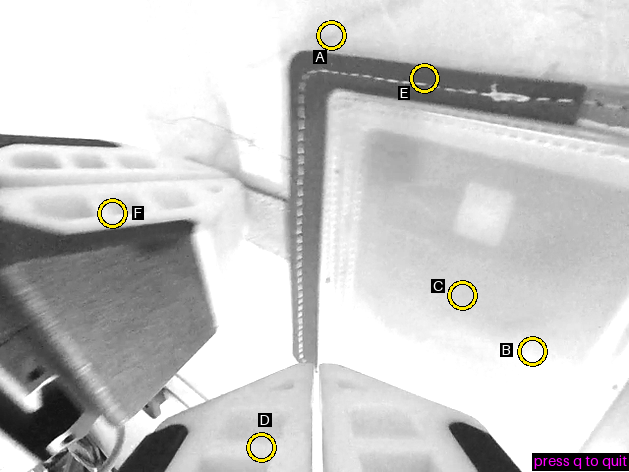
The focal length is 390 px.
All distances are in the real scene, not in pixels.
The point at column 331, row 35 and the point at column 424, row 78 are 2.4 cm apart.
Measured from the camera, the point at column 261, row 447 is 5.8 cm away.
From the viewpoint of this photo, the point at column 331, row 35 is 8.4 cm away.
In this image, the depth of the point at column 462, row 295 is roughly 8.2 cm.
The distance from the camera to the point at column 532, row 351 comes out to 7.6 cm.
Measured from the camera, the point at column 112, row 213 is 8.4 cm away.
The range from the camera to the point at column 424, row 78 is 7.5 cm.
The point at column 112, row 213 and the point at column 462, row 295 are 7.8 cm apart.
